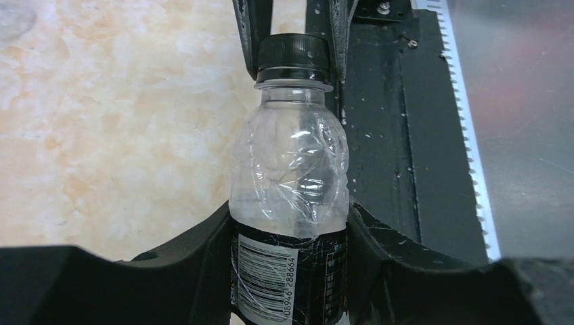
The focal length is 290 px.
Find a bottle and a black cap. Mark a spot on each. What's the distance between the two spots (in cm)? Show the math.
Bottle: pixel (290, 192), depth ≈ 10.1 cm
Black cap: pixel (294, 53), depth ≈ 10.6 cm
Difference in the image plane ≈ 5.0 cm
Depth difference = 10.6 − 10.1 = 0.5 cm
Distance = √(difference in the image plane² + depth difference²) = √(5.0² + 0.5²) = 5.0 cm
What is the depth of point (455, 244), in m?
0.233
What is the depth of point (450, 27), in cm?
33.0
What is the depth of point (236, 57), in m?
0.295
